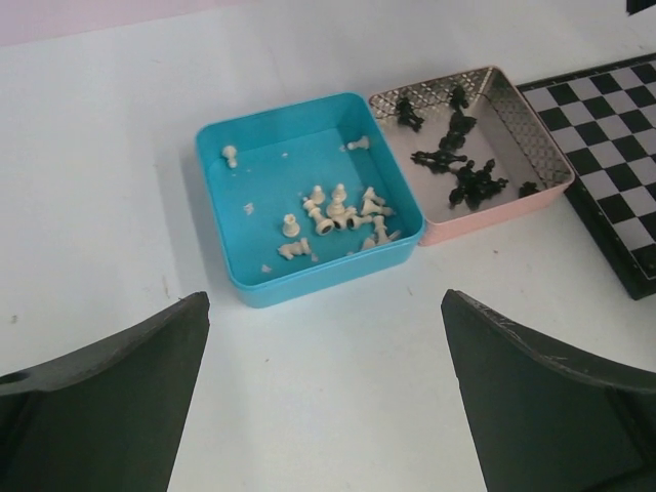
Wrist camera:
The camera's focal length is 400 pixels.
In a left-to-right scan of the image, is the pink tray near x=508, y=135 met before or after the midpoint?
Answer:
after
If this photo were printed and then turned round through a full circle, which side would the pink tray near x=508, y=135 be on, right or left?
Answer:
right
